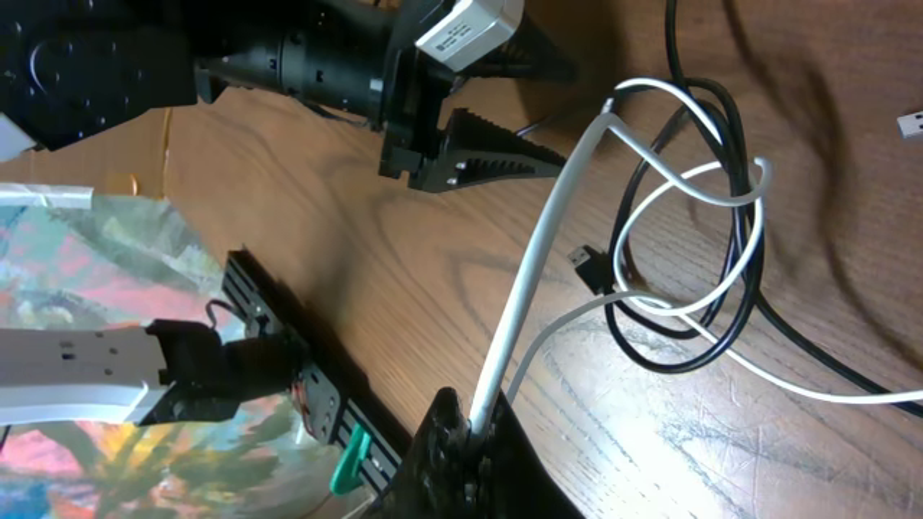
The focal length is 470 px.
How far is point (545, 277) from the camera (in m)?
0.315
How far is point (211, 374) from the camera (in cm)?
41.0
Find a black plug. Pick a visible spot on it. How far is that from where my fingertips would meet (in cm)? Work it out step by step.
Where the fingertips would meet: at (456, 429), depth ≈ 9.5 cm
Black plug: at (592, 261), depth ≈ 28.8 cm
Ahead = object depth - fingertip depth = 28.8 - 9.5 = 19.3 cm
Right of the fingertips ≈ 8.3 cm
Down from the fingertips ≈ -3.2 cm
Straight-line distance = √(ahead² + right² + down²) = √(19.3² + 8.3² + (-3.2)²) = 21.3 cm
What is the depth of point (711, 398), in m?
0.248
